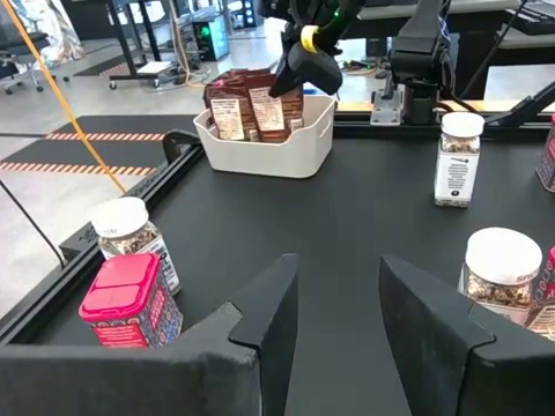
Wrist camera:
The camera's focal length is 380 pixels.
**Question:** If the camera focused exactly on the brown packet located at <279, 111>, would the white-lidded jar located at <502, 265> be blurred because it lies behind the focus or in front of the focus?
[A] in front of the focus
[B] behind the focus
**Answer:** [A] in front of the focus

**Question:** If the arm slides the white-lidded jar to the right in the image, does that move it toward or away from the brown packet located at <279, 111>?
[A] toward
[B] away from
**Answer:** [B] away from

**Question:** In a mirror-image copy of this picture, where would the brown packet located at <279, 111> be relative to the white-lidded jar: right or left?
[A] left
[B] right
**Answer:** [B] right

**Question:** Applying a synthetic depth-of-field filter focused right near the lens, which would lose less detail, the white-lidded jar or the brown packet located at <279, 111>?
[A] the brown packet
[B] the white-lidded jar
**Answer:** [B] the white-lidded jar

